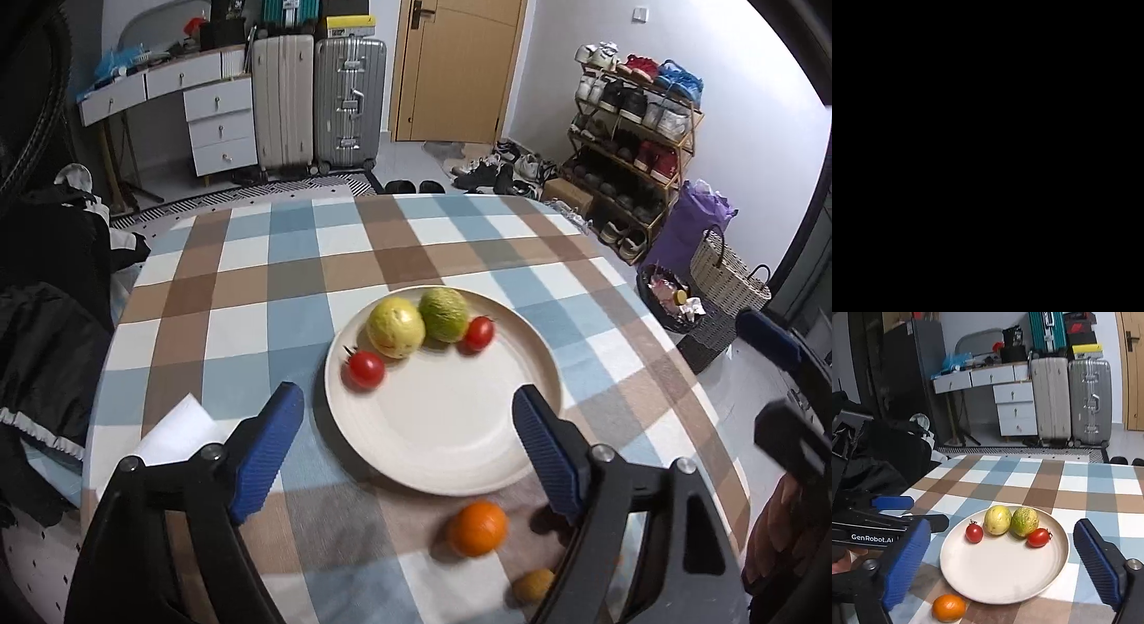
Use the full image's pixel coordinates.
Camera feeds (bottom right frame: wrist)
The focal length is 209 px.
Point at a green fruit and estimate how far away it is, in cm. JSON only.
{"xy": [1025, 522], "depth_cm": 31.8}
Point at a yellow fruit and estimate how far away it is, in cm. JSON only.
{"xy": [997, 520], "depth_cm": 33.1}
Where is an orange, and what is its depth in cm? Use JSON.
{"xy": [948, 607], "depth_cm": 20.1}
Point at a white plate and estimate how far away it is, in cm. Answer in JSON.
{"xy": [992, 579], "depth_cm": 27.2}
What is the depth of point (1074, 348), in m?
1.445
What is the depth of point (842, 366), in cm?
218.8
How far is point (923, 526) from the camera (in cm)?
10.8
